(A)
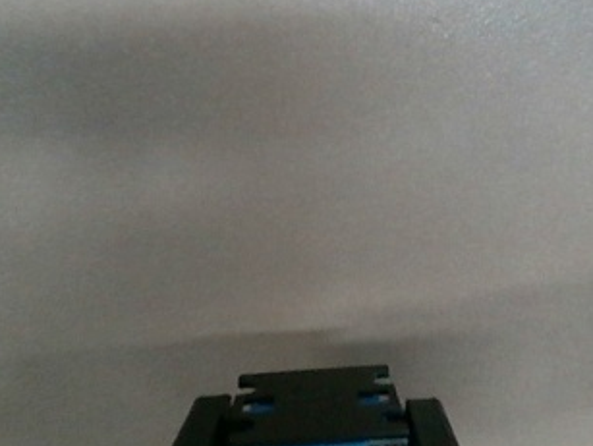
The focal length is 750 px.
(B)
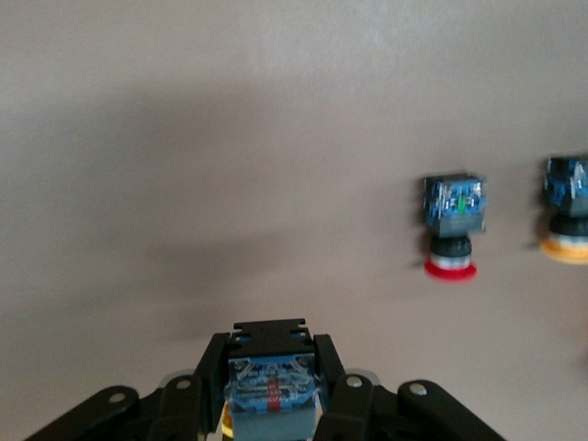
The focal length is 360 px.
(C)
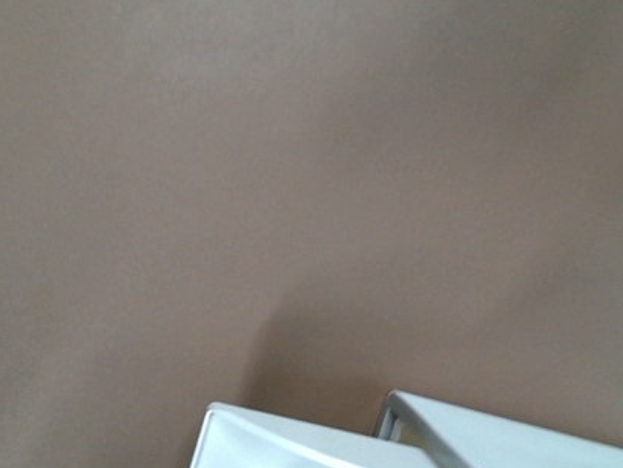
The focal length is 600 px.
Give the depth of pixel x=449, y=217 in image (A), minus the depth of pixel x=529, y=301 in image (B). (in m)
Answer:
-0.138 m
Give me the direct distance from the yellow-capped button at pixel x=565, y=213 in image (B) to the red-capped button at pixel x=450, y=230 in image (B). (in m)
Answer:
0.094 m
